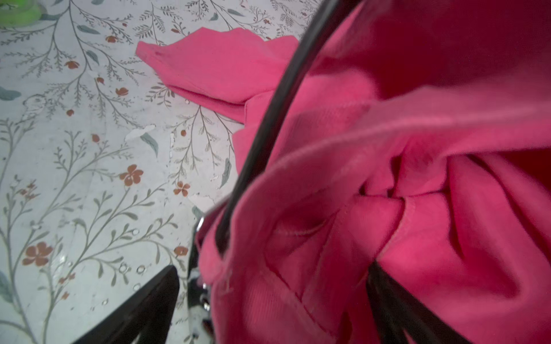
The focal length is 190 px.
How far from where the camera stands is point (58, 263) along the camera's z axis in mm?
143

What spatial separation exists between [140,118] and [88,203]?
0.091 m

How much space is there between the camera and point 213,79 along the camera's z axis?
225 millimetres

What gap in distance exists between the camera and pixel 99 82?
0.693 feet

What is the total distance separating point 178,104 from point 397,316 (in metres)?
0.254

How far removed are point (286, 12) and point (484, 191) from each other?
44.6 cm

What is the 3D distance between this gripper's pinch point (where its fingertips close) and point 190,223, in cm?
11.7

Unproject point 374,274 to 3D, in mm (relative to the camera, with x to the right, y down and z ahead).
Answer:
(47, 46, 88)

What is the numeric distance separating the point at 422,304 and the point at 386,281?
0.013 metres

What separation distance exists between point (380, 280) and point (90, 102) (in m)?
0.285

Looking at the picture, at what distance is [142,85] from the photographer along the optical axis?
0.740 ft

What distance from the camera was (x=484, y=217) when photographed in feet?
0.328

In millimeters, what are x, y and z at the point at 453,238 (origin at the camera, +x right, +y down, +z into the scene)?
(104, 38, 111)

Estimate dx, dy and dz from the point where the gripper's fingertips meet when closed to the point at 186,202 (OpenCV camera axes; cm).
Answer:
(-8.5, -2.0, 9.3)

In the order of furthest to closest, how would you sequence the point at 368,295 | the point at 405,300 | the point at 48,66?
the point at 48,66 > the point at 368,295 > the point at 405,300

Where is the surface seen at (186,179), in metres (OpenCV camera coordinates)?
(-0.089, 0.010, 0.197)

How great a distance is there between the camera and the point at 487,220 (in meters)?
0.099

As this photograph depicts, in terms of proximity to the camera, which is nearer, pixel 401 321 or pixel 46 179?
pixel 401 321

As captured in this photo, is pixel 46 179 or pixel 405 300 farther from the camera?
pixel 46 179

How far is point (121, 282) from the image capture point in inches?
5.90

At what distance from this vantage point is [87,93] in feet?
0.665

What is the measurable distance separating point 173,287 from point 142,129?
171 mm

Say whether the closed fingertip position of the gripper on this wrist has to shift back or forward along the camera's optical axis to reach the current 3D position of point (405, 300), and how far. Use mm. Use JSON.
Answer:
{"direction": "back", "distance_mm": 25}

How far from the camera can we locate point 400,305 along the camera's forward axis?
7.1cm

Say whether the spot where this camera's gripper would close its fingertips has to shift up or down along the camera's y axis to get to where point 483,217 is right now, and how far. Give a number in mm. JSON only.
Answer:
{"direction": "up", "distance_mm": 27}

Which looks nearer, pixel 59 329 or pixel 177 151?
pixel 59 329

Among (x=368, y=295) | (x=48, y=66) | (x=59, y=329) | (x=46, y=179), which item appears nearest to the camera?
(x=368, y=295)
